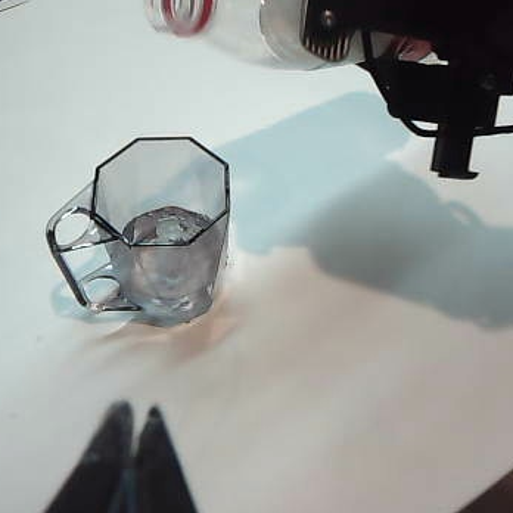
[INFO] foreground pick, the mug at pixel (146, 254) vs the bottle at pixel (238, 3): The bottle
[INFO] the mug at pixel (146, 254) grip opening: 9.8 centimetres
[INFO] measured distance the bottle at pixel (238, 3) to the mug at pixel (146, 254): 14.0 centimetres
